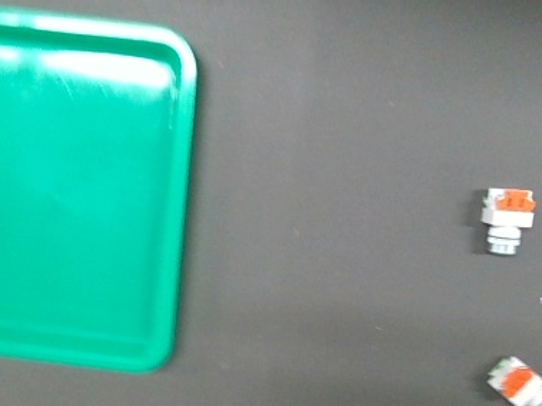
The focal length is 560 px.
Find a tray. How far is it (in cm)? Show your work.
Position in the image: (52, 119)
Endpoints: (27, 357), (58, 14)
Size in pixels = √((58 - 27)² + (357 - 14)²) = 344 px
Actual size ≈ 33.3 cm
Depth = focal length · actual size / size in pixels = 560 · 33.3 / 344 = 54.2 cm
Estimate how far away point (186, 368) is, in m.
0.59
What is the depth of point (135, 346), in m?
0.57
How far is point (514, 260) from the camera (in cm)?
55.5
